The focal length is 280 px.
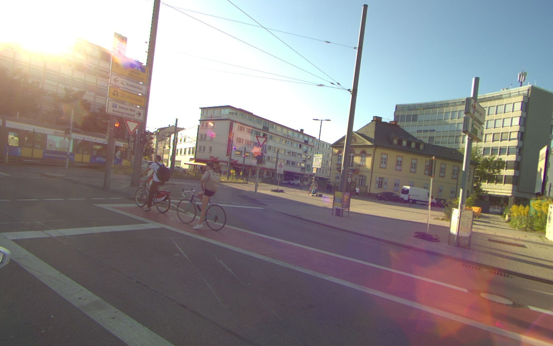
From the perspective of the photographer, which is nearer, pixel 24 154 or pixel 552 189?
pixel 24 154

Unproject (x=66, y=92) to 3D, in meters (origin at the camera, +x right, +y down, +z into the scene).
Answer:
(-31.89, -12.74, 42.89)

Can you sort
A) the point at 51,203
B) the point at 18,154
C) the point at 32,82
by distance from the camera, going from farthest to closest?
the point at 32,82
the point at 18,154
the point at 51,203

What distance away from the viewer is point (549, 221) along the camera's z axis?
15007mm

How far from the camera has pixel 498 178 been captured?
5923 centimetres

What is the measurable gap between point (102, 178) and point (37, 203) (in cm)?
1250

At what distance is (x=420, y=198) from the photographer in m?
43.6

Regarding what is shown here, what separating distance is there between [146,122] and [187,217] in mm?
11157

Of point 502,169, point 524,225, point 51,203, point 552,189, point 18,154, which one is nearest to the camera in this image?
point 51,203

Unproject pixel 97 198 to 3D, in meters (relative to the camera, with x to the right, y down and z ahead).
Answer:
(-6.54, 0.62, 10.32)

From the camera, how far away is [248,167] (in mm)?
70744

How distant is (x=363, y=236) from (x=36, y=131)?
84.4 ft

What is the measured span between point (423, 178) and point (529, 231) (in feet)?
127

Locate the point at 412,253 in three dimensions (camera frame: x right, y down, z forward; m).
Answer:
(3.94, 2.06, 8.33)

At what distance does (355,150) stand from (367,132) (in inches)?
200

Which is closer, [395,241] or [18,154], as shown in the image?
[395,241]

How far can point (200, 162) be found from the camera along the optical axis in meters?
68.6

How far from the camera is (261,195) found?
2424cm

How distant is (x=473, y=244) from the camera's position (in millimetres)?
10753

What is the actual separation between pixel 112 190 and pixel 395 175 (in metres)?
48.8

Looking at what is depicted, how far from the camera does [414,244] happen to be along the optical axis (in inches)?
369

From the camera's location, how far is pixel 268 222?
10.6 m
